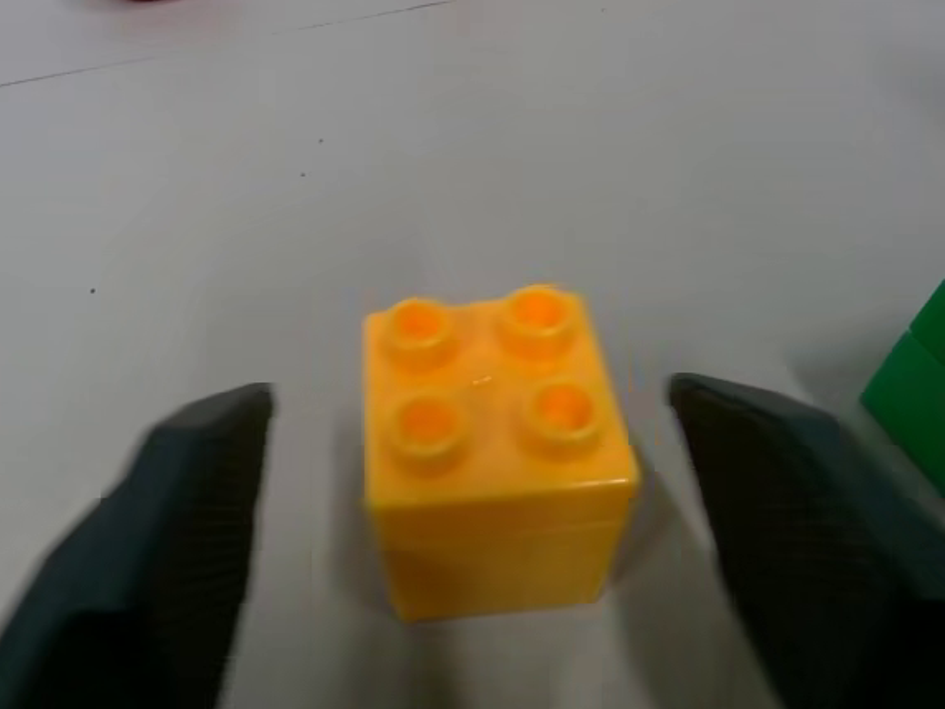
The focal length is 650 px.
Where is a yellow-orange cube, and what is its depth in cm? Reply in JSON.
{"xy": [503, 469], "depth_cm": 7.8}
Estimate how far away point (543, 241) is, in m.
0.15
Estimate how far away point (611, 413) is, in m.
0.08
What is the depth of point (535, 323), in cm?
9.2
